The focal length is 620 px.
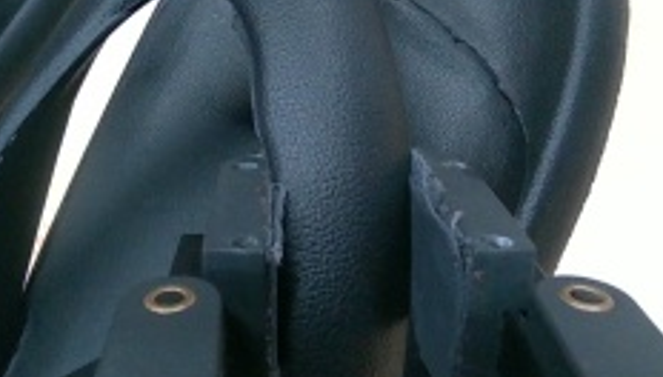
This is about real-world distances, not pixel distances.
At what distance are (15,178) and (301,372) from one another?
0.350ft

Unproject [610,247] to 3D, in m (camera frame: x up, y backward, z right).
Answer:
(-0.014, -0.159, 0.069)

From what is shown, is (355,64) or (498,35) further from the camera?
(498,35)

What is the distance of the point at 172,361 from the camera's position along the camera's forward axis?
62mm

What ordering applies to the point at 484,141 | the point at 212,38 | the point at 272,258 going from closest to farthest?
1. the point at 272,258
2. the point at 484,141
3. the point at 212,38

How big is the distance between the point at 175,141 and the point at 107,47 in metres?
0.076

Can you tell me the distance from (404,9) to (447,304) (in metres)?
0.084

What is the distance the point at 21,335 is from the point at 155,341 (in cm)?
13.0

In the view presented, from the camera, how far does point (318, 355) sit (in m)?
0.086

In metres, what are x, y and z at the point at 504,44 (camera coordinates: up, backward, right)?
(0.030, -0.130, 0.035)

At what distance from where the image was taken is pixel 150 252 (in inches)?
6.01

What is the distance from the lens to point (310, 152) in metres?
0.091

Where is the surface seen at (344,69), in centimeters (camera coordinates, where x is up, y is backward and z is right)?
(1.8, -9.3, 0.2)

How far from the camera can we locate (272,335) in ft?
0.256

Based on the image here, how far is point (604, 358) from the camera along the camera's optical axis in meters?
0.064

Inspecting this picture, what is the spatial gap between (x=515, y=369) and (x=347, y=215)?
3.0cm

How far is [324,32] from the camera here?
0.095m

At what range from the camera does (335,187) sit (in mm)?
90

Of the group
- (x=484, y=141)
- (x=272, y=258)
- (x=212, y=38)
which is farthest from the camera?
(x=212, y=38)

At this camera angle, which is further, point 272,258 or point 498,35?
point 498,35

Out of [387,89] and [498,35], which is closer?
[387,89]

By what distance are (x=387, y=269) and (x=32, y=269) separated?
12.5cm

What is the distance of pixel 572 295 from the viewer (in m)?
0.075
